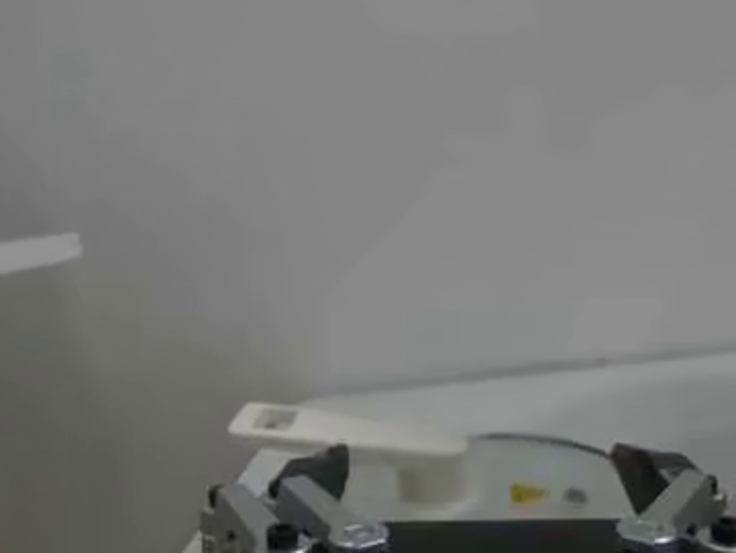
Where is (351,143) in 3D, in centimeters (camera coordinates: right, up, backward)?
(-1.4, 13.2, -68.1)

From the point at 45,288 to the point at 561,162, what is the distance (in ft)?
1.852

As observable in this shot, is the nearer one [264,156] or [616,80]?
[616,80]

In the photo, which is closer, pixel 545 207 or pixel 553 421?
pixel 553 421

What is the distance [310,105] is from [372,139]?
0.069m

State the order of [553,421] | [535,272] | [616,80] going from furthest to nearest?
[535,272] > [616,80] > [553,421]

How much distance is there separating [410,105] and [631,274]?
0.915 feet

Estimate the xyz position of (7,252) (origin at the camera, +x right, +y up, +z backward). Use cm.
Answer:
(-22.9, 1.5, -45.9)

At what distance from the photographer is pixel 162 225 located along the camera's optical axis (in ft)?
2.398

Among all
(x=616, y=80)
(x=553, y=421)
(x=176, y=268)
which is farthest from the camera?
(x=176, y=268)

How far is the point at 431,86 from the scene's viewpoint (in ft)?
2.154

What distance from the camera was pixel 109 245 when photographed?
74.6cm

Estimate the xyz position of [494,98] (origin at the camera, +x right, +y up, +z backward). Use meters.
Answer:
(0.125, 0.172, -0.648)

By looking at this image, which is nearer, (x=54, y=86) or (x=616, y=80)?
(x=616, y=80)

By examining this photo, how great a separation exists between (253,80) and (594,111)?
1.101ft

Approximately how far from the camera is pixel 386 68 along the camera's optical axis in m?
0.661

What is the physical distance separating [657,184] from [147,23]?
52.5cm

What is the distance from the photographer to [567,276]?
66.9 centimetres

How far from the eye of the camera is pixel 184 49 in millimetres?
691

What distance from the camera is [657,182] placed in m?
0.635

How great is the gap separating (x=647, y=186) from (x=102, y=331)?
0.597m

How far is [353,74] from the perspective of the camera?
2.188ft

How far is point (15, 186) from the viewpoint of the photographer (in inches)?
29.52
